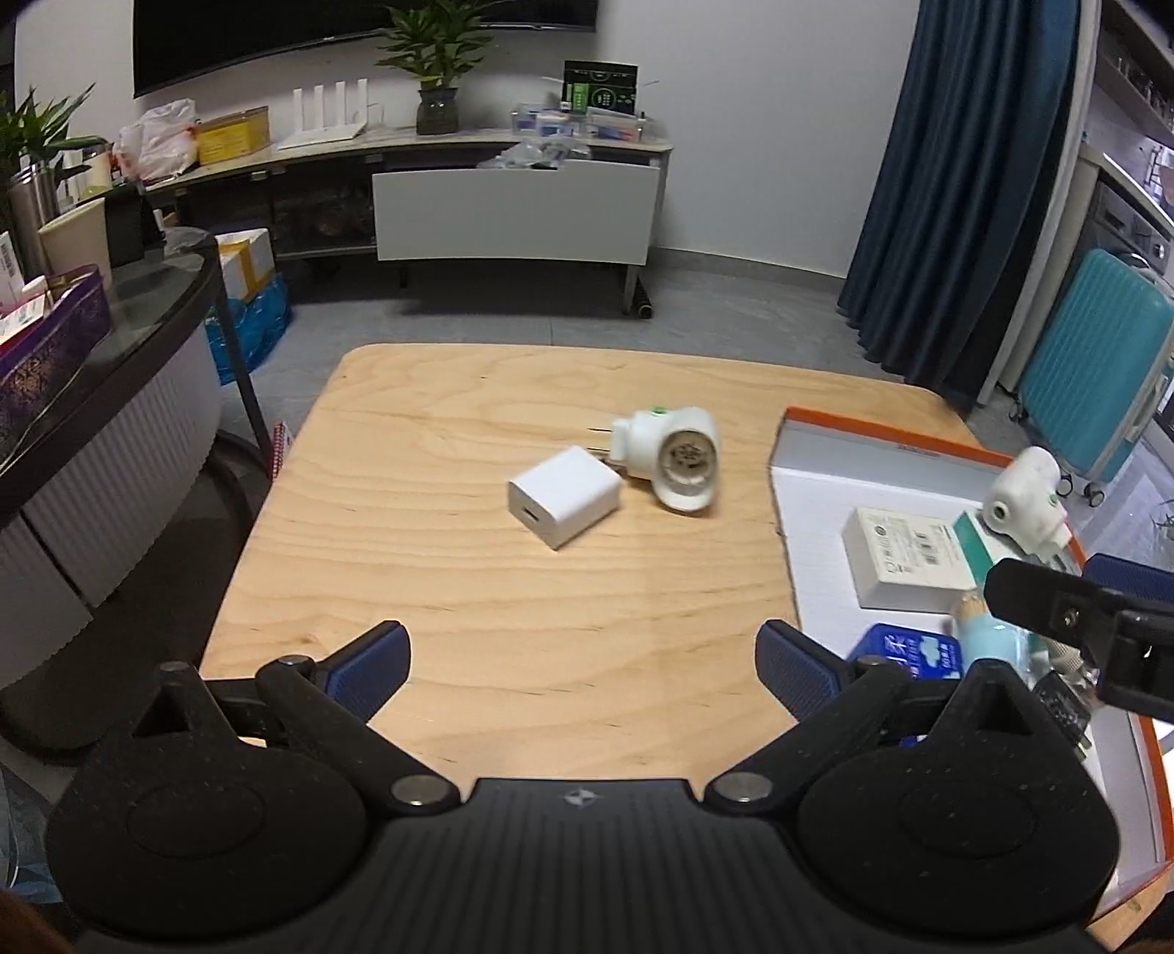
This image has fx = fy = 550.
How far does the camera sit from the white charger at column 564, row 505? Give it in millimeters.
Depth: 282 millimeters.
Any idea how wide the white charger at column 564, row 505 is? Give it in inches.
About 2.2 inches, judging by the image.
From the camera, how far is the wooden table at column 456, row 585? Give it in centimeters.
Somewhere near 27.1 centimeters.
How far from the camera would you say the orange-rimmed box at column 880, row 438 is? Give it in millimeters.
The camera is 332 millimeters from the orange-rimmed box at column 880, row 438.
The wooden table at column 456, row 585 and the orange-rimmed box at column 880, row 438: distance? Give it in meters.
Just about 0.285 meters.
